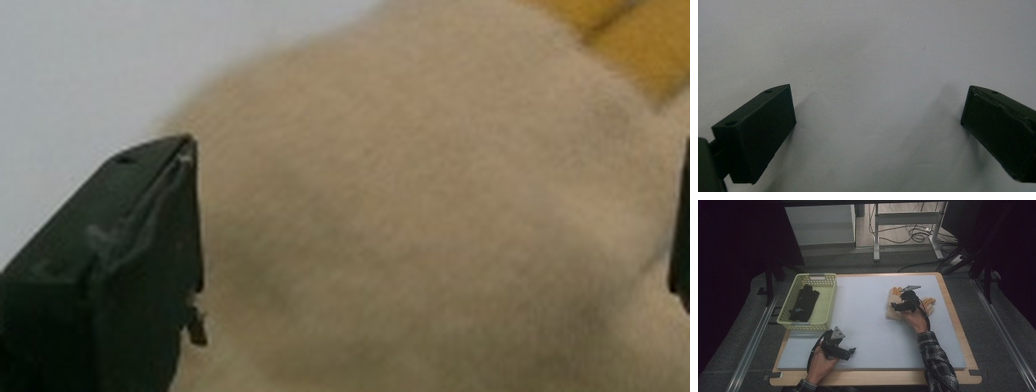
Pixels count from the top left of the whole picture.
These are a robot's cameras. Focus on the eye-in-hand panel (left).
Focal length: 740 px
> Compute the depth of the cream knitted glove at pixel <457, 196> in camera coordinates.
approximately 4.6 in
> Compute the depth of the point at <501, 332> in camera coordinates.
approximately 3.9 in
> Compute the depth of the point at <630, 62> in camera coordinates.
approximately 5.3 in
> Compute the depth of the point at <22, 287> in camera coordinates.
approximately 2.5 in
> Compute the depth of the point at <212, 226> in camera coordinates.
approximately 4.2 in
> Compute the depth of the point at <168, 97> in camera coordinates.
approximately 6.2 in
